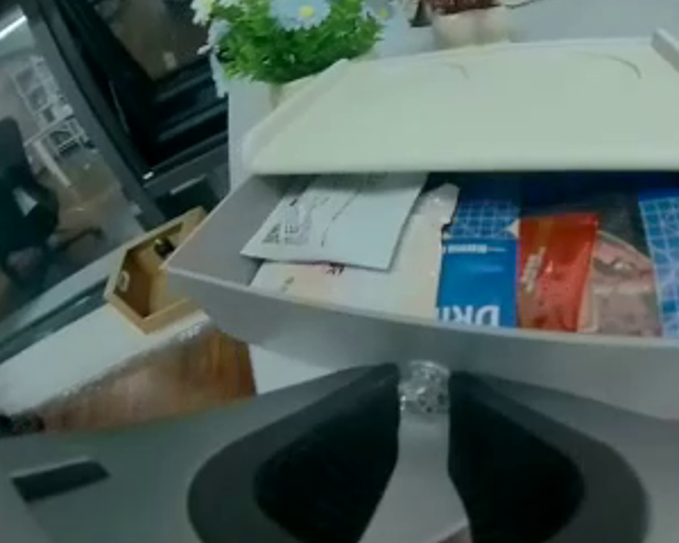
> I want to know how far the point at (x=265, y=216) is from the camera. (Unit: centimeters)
Somewhere near 19.2 cm.
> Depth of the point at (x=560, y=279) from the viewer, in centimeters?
That's 10.3 cm.
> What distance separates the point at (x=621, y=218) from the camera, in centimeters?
It's about 10.0 cm away.
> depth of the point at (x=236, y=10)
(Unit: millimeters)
Around 195 mm.
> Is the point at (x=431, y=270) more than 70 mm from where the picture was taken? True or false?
True.
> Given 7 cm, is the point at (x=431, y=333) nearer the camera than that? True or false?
False.
